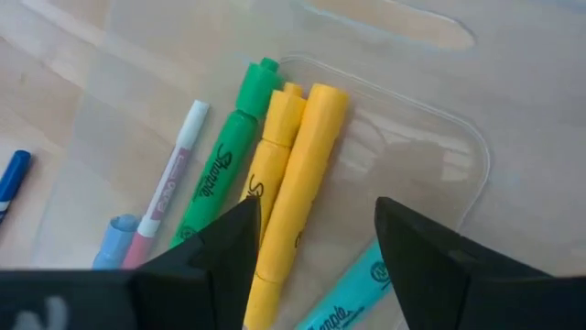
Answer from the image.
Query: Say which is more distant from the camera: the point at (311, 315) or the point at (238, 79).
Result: point at (238, 79)
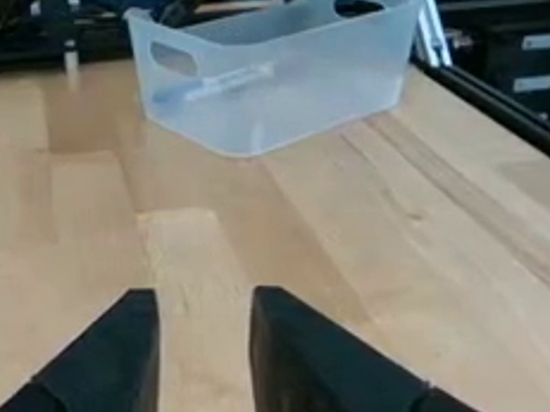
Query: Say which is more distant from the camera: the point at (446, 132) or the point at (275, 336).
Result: point at (446, 132)
